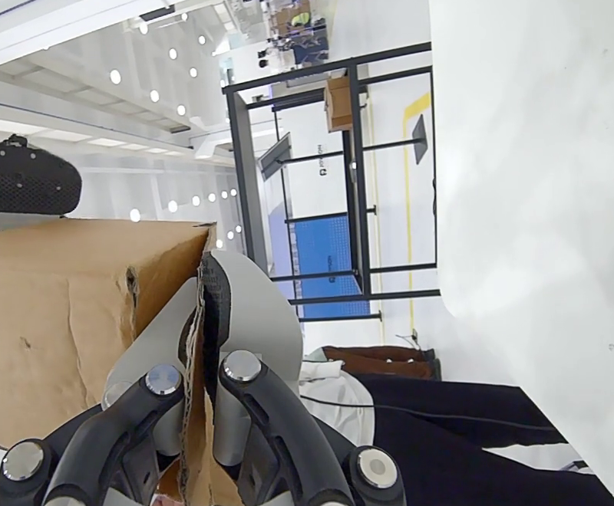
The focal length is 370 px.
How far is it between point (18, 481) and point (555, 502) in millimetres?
987

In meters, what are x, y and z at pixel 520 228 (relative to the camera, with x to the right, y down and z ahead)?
(0.172, -0.020, 0.338)

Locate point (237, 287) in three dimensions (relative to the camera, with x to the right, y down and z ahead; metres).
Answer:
(-0.021, 0.010, 0.107)

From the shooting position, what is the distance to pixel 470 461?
2.683ft

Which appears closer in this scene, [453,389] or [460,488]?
[460,488]

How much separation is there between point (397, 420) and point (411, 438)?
1.80 inches

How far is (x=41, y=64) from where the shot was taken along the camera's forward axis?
3158 millimetres

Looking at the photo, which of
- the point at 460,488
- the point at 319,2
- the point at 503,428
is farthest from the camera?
the point at 319,2

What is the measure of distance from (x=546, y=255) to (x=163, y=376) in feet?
1.011

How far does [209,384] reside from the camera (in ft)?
0.346

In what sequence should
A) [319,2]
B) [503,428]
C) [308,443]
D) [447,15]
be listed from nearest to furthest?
[308,443]
[447,15]
[503,428]
[319,2]

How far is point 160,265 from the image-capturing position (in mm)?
106

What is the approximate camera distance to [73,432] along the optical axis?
7.1cm

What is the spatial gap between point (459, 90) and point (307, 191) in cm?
393.8

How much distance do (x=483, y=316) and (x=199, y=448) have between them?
383 mm

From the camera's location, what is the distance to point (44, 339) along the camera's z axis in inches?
3.90

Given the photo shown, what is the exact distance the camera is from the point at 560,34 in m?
0.262

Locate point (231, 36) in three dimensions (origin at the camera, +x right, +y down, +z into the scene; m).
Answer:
(-1.014, -2.930, 4.951)

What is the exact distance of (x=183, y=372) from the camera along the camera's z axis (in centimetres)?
8.6

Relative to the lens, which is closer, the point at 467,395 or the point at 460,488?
the point at 460,488

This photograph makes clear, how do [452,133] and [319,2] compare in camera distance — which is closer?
[452,133]

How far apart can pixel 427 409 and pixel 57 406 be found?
96.3 centimetres

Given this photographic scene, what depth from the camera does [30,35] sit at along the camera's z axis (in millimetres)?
2653
